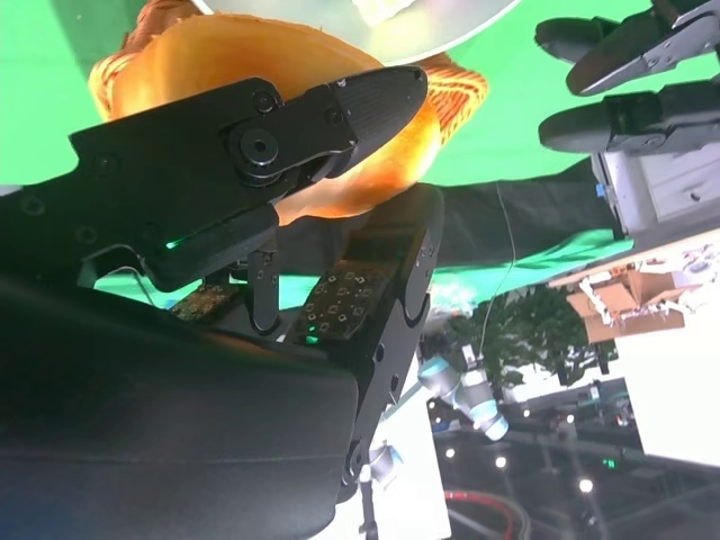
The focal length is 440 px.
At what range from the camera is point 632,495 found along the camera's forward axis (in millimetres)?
3992

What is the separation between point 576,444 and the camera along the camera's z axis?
176.22 inches

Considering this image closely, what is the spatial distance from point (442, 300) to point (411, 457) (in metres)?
1.048

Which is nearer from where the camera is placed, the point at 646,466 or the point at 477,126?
the point at 477,126

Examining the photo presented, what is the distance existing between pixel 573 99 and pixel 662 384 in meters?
2.100

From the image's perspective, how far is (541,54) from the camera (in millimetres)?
455

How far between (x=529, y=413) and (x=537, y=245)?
4.334m

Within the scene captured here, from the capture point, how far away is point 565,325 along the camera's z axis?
3.739 meters

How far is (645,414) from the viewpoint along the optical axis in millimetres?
2210

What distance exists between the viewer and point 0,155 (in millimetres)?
447

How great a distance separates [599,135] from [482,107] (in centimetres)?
32.6

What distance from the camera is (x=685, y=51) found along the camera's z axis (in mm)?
206

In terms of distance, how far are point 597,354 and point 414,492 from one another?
105.85 inches

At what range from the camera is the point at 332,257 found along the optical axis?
954 mm

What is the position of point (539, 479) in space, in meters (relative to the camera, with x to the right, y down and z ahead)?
(1.885, 2.297, 4.712)

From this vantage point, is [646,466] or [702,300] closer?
[702,300]

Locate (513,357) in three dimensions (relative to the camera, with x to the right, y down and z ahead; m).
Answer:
(1.320, 0.792, 3.903)

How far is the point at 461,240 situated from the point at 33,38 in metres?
0.867

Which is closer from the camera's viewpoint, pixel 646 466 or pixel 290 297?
pixel 290 297

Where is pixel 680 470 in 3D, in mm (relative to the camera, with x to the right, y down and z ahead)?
(2814, 1814, 3877)

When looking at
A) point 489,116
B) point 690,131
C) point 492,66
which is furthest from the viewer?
point 489,116

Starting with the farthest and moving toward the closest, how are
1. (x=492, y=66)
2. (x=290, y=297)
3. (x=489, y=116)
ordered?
(x=290, y=297)
(x=489, y=116)
(x=492, y=66)

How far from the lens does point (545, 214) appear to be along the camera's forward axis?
1.096m
